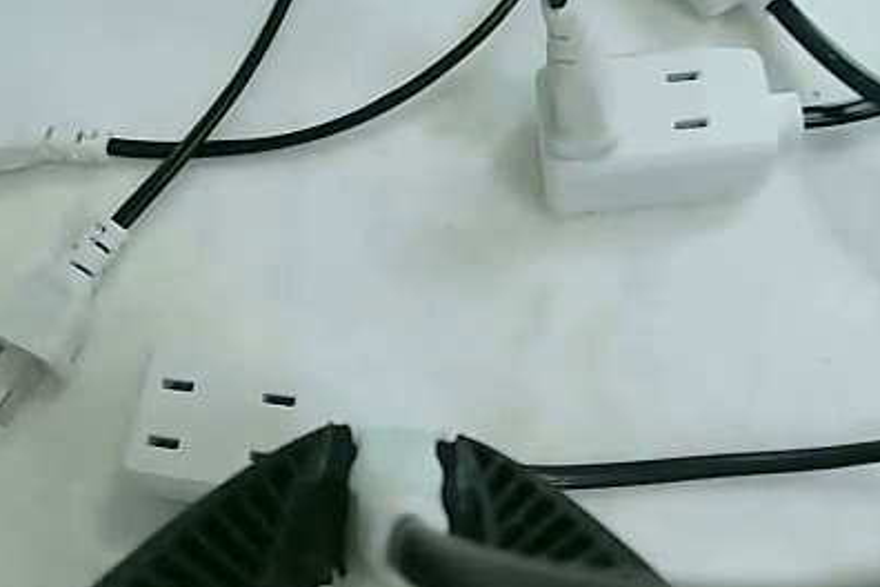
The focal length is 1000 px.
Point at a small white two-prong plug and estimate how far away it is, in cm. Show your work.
Position in the image: (38, 323)
Opposite edges: (19, 290), (75, 359)
Apparent span = √((75 - 19)² + (359 - 290)²) = 89 px
True span ≈ 2.1 cm
Depth = focal length × true span / apparent span = 1000 × 2.1 / 89 = 23.6 cm
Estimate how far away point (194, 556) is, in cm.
10.3
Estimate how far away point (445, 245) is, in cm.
23.4
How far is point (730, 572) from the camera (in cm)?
20.1
